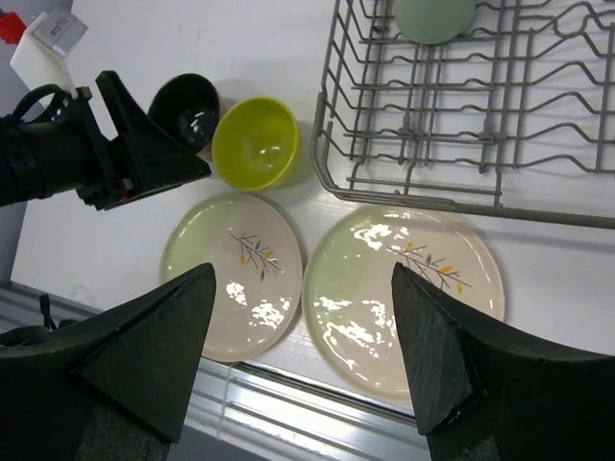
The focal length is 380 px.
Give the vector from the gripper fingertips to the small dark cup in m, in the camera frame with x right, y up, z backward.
(-0.169, 0.186, -0.363)
